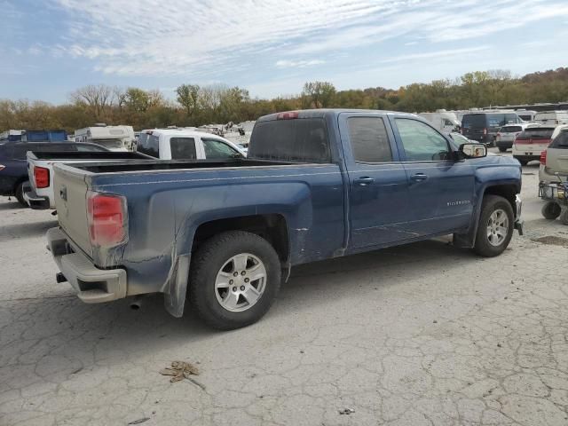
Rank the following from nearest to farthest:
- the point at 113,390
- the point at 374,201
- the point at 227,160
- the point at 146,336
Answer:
1. the point at 113,390
2. the point at 146,336
3. the point at 374,201
4. the point at 227,160

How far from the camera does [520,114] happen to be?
4059cm

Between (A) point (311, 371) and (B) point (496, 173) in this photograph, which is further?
(B) point (496, 173)

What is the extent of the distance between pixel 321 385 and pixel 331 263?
303 cm

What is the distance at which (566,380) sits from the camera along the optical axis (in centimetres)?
319

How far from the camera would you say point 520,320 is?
417 cm

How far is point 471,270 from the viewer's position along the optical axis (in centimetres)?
569

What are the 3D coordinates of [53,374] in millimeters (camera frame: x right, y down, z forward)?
(-1705, 1192, 3414)

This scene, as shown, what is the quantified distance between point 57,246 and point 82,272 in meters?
1.15

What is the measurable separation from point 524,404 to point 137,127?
7677cm

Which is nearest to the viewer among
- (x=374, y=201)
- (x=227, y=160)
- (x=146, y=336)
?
(x=146, y=336)

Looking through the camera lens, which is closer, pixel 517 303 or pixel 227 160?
pixel 517 303

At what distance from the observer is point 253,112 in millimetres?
74875

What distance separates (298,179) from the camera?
4254 millimetres

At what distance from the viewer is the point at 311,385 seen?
3.19 m

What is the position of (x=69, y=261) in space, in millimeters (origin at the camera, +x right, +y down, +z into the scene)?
(-1760, 397, 3787)

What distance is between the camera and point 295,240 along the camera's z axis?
170 inches

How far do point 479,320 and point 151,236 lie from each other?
2.98 meters

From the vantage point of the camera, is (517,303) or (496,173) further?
(496,173)

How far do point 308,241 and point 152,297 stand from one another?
6.08ft

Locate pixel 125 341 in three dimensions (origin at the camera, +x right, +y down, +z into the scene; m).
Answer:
(-1.36, 1.10, 3.97)

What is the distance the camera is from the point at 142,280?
11.6ft

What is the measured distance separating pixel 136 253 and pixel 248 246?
96cm
